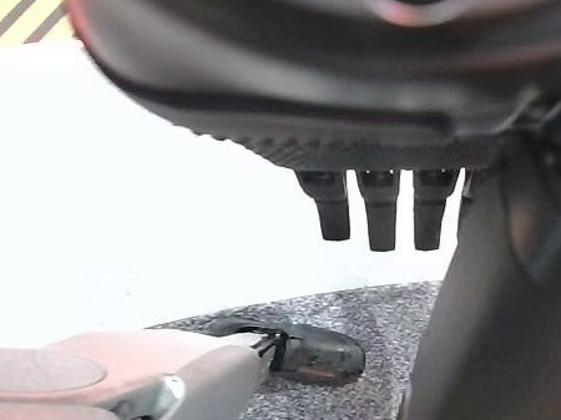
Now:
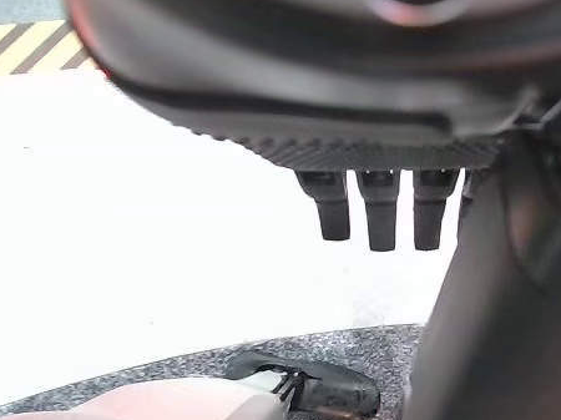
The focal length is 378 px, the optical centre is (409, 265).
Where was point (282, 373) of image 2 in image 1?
[263, 334]
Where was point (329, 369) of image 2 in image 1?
[312, 331]
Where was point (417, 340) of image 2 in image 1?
[400, 301]
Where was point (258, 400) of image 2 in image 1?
[231, 349]
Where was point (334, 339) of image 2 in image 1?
[316, 302]
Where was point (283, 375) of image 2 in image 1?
[264, 336]
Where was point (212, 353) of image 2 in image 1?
[192, 320]
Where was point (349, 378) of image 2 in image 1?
[333, 338]
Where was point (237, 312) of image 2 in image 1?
[215, 279]
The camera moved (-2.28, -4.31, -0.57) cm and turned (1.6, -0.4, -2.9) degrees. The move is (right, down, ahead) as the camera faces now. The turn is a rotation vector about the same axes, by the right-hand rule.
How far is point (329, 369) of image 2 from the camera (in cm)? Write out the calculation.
In image 1: (312, 331)
Lens distortion: small
Corrected for the turn = (312, 331) rotated by (-1.6, 0.4, 2.9) degrees = (311, 337)
Parallax in y = 337 − 369 = -32 px
Pixels from centre = 337 − 265 = 72 px
Depth = (focal length × move down − pixels from centre × move ahead) / parallax = (378 × (-4.31) − 72 × (-0.57)) / (-32) = (-1629.18 − (-41.04)) / (-32) = -1588.14 / (-32) = 49.6 cm
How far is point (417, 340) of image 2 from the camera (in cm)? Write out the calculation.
In image 1: (400, 301)
Lens distortion: small
Corrected for the turn = (400, 301) rotated by (-1.6, 0.4, 2.9) degrees = (401, 311)
Parallax in y = 311 − 340 = -29 px
Pixels from centre = 311 − 265 = 46 px
Depth = (focal length × move down − pixels from centre × move ahead) / parallax = (378 × (-4.31) − 46 × (-0.57)) / (-29) = (-1629.18 − (-26.22)) / (-29) = -1602.96 / (-29) = 55.3 cm
